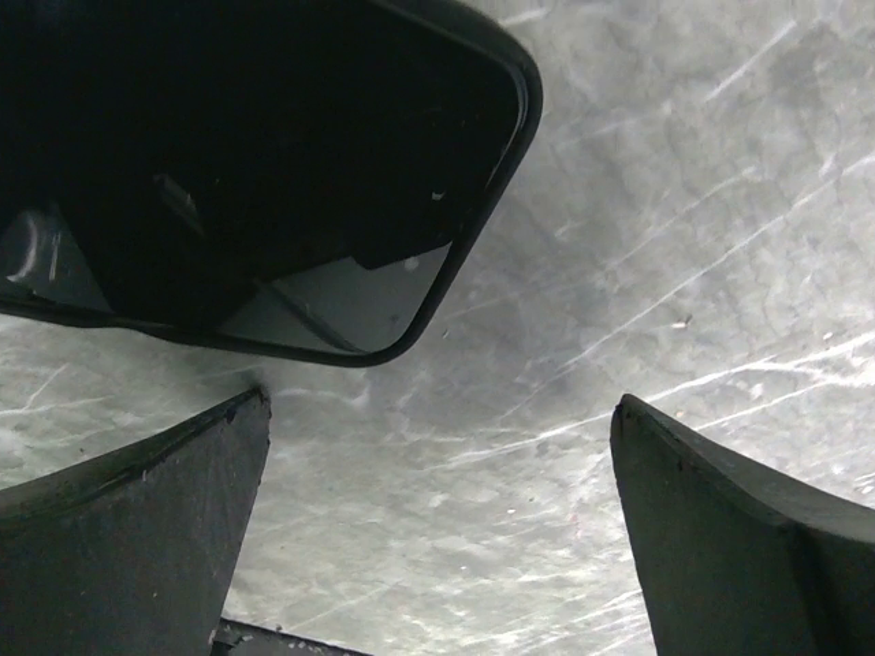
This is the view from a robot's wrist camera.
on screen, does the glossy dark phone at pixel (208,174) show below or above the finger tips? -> above
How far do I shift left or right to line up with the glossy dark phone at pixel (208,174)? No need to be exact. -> left: 40 mm
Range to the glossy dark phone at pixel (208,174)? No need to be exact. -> 106 mm
